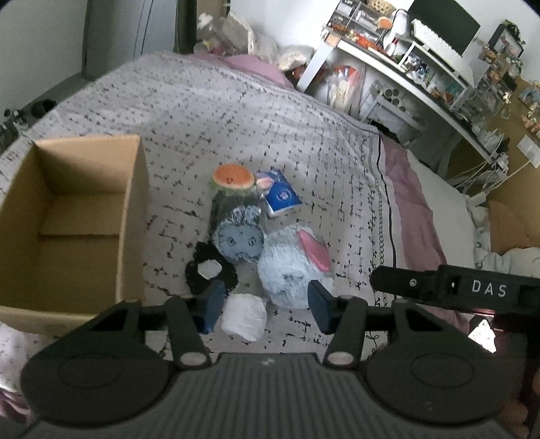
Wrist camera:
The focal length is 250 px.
If the white soft roll gets picked up only if it is not closer to the camera than the blue tissue pack, does the white soft roll get picked up? no
Pulling the open cardboard box seen at 68,215 toward the side edge of the photo it's farthest from: left or right? right
